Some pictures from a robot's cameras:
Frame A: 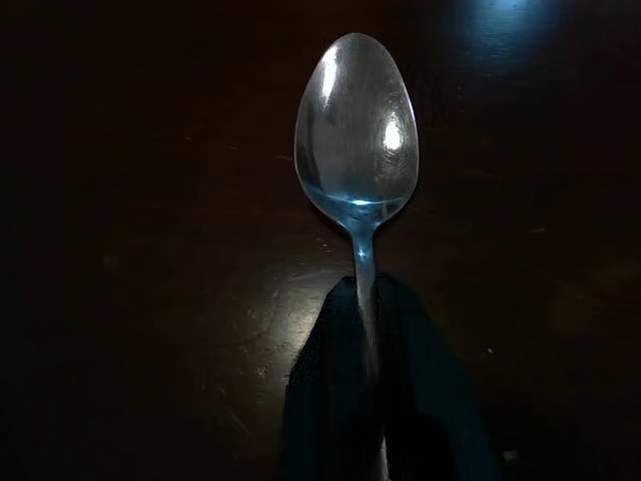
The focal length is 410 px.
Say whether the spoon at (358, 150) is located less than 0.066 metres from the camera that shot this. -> No.
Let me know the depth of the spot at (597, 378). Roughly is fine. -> 0.10 metres.
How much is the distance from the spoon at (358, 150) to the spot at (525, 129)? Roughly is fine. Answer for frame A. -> 0.06 metres.
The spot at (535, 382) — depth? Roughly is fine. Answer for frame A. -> 0.10 metres.
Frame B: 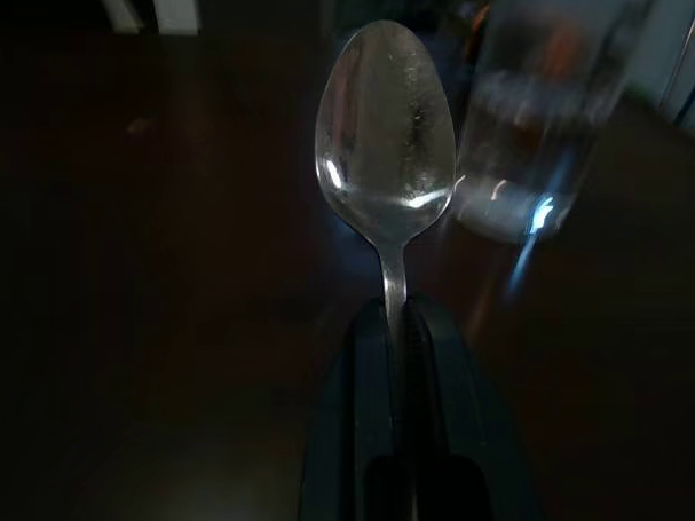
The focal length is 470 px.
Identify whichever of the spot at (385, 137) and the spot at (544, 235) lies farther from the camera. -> The spot at (544, 235).
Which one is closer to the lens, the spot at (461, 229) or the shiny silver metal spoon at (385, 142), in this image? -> The shiny silver metal spoon at (385, 142).
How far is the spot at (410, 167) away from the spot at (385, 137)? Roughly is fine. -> 0.01 metres.
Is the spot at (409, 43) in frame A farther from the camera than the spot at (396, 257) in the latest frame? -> Yes.
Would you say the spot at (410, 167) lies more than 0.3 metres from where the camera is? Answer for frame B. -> No.
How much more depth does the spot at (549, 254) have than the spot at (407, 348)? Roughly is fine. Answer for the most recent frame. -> 0.17 metres.
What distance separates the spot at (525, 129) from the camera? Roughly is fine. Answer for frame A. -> 0.13 metres.
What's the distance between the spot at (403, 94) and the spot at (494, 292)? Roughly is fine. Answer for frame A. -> 0.06 metres.
